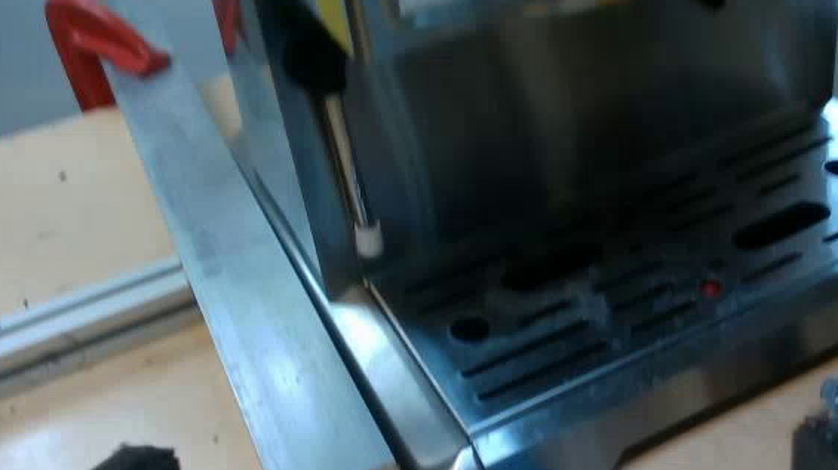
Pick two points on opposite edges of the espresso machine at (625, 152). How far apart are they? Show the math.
Actual size ≈ 32.4 cm
Opposite edges: (284, 249), (831, 95)
Apparent size = √((831 - 284)² + (249 - 95)²) = 568 px
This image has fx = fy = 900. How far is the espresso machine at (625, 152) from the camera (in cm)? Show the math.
Distance = focal length · actual size / apparent size = 900 · 32.4 / 568 = 51.3 cm
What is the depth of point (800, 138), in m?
0.50
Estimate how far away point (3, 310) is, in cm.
54.2
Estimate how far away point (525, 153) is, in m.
0.45
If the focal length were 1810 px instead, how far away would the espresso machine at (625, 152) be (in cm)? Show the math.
Distance = focal length · actual size / apparent size = 1810 · 32.4 / 568 = 103.2 cm
